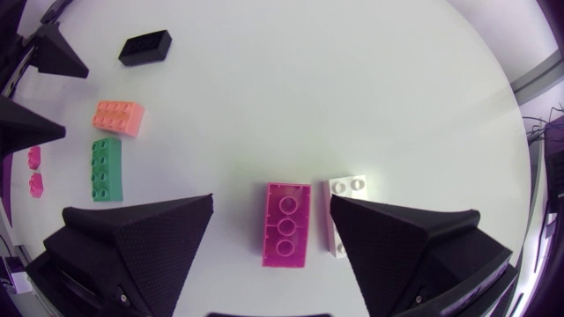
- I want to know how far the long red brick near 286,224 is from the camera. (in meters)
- Approx. 0.136 meters.
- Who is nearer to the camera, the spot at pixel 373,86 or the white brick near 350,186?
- The white brick near 350,186.
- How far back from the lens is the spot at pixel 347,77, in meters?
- Approx. 0.184 meters.
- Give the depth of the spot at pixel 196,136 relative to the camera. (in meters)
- Approx. 0.169 meters.
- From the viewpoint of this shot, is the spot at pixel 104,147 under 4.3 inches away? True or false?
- False.
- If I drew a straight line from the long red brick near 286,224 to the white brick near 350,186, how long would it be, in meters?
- Approx. 0.055 meters.
